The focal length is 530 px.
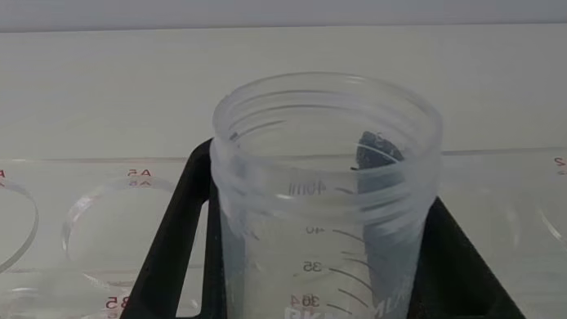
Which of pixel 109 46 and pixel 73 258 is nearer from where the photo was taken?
pixel 73 258

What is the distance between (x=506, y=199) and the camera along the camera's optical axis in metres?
0.24

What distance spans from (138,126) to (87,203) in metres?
0.05

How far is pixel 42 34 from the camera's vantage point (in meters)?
0.32

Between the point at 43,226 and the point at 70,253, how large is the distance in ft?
0.07

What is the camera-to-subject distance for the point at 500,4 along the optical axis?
32.9 centimetres

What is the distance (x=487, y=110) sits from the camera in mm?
281

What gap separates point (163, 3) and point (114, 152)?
11.0 cm

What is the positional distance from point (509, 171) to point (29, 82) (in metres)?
0.25

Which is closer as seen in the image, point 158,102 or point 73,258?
point 73,258

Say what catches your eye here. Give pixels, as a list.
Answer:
- clear rack [81,226]

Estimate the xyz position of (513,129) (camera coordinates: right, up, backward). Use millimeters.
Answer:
(115, 15, -271)

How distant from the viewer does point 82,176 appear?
0.24 meters

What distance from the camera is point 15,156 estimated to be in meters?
0.25

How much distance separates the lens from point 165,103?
0.28 metres

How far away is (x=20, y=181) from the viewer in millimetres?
233

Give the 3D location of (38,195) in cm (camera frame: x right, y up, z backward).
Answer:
(-10.9, -1.6, -22.8)

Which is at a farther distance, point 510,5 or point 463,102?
point 510,5
